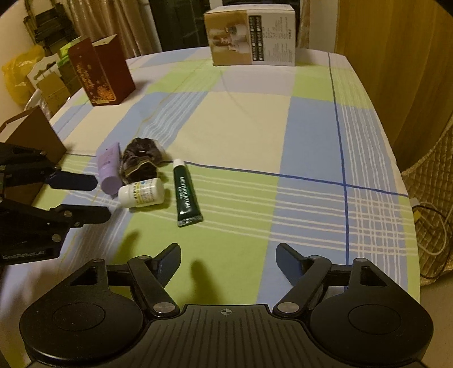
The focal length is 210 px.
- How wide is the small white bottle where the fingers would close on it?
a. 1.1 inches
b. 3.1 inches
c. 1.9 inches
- a. 1.1 inches
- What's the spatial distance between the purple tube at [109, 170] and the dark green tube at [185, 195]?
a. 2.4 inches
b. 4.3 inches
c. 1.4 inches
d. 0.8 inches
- b. 4.3 inches
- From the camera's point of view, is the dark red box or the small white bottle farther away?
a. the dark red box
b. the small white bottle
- a. the dark red box
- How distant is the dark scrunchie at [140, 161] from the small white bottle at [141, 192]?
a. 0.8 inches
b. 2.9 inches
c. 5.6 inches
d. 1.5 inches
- d. 1.5 inches
